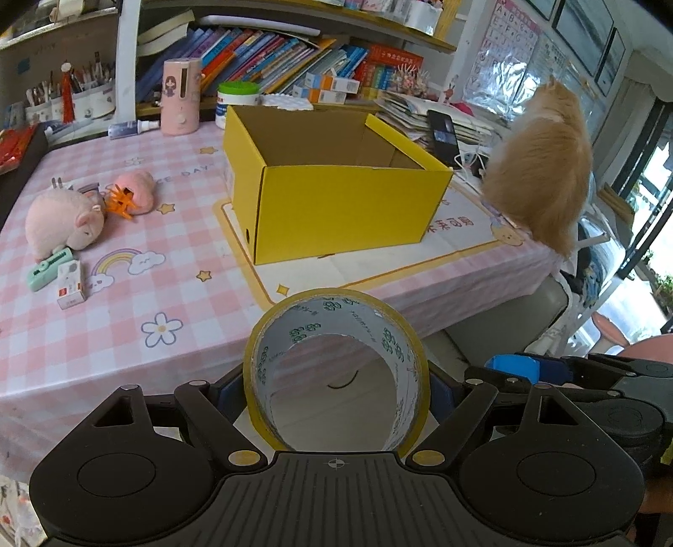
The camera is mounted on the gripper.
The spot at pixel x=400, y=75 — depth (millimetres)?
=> 813
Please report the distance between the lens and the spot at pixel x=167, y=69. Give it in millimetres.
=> 436
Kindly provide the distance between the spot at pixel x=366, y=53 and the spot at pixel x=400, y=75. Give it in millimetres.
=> 133
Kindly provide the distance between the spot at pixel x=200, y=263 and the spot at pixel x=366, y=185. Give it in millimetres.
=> 199
